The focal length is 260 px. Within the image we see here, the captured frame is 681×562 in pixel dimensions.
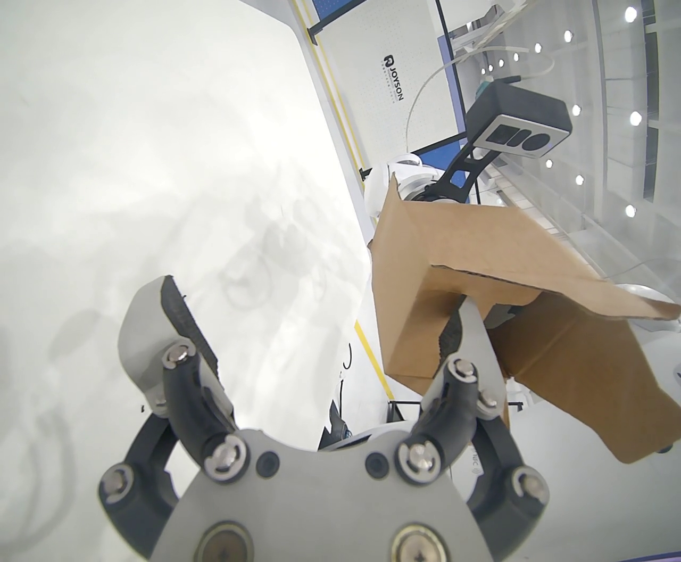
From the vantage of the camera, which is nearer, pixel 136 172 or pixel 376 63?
pixel 136 172

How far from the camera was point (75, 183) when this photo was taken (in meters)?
0.16

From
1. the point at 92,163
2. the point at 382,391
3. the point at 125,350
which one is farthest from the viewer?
the point at 382,391

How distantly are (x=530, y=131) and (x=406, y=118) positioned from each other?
2.91 m

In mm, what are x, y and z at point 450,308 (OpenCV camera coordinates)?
(63, 12, 127)

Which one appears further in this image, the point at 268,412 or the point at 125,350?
the point at 268,412

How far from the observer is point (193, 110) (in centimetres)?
25.2

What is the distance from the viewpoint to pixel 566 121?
166 mm

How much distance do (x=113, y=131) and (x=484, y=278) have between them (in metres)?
0.27

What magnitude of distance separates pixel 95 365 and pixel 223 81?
33.5cm

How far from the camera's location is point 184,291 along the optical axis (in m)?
0.22

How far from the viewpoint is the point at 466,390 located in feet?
0.25

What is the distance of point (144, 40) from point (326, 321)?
1.358 ft

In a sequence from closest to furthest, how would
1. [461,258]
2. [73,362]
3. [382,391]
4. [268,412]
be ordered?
1. [461,258]
2. [73,362]
3. [268,412]
4. [382,391]

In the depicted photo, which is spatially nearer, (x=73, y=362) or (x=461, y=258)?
(x=461, y=258)

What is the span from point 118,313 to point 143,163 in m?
0.12

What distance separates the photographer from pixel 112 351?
0.16 metres

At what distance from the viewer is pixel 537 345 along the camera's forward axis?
13.8cm

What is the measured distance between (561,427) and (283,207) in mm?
506

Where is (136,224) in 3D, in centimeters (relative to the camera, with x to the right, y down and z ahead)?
(-14.4, -4.7, 18.9)

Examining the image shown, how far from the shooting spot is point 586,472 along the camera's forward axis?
0.27 metres

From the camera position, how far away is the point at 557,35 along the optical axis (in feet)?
11.56

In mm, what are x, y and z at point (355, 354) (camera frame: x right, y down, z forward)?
(234, 530, 1964)
